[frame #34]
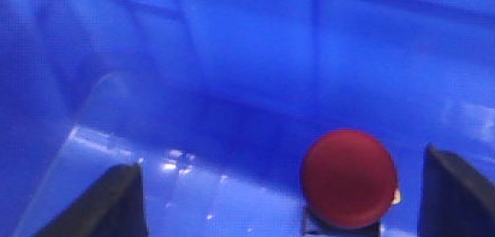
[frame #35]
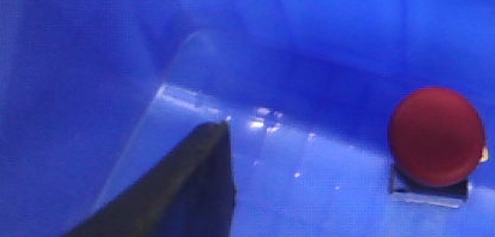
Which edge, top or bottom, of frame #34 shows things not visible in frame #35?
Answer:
top
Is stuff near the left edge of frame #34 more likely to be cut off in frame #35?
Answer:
no
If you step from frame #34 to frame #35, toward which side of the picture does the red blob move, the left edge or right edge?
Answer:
right edge
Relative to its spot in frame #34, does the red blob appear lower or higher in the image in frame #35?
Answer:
higher
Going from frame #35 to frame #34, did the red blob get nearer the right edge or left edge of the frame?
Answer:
left edge
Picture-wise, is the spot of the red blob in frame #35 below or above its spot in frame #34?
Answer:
above
